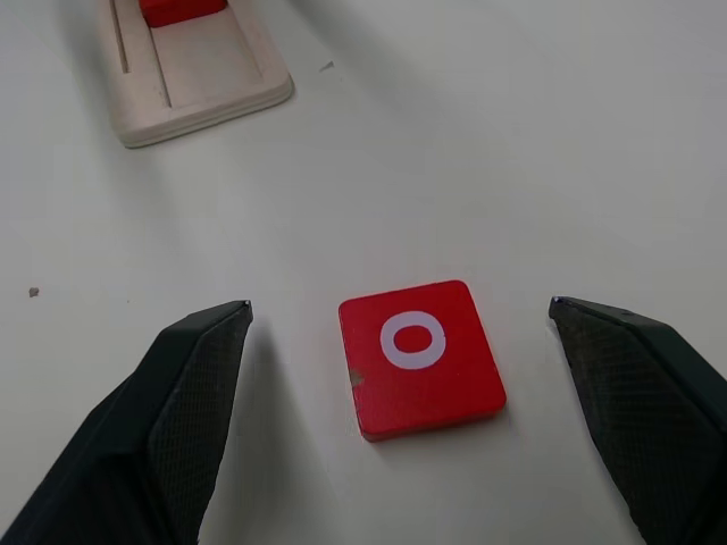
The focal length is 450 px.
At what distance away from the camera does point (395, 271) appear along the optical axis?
0.393 ft

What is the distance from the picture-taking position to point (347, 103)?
158 mm

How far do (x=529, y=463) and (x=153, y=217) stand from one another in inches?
4.75

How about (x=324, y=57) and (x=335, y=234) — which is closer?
(x=335, y=234)

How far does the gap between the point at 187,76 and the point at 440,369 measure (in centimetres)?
13.9

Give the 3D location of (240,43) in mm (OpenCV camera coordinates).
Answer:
(-46, -88, 171)

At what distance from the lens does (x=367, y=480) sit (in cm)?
9.5

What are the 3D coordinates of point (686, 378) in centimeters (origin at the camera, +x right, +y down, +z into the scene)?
(4.7, 1.5, 6.3)

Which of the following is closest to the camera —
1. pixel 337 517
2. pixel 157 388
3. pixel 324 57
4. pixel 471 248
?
pixel 157 388

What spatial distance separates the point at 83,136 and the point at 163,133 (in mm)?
30

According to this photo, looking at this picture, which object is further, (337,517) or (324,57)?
(324,57)

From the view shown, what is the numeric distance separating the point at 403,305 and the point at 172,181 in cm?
8.8

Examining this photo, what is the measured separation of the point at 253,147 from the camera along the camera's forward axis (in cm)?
14.9

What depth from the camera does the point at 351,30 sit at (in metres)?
0.18

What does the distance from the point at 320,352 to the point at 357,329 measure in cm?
1.2

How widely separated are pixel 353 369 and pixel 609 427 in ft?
0.17

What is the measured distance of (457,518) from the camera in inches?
3.56

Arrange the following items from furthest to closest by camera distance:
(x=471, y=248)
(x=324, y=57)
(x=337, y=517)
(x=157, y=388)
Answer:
(x=324, y=57)
(x=471, y=248)
(x=337, y=517)
(x=157, y=388)

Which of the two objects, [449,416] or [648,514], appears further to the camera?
[449,416]

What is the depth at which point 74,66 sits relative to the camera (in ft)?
0.56

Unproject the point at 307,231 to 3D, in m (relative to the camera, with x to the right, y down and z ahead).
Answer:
(-0.015, -0.012, 0.129)

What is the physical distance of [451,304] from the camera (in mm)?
105

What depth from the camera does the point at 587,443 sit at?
0.314 feet
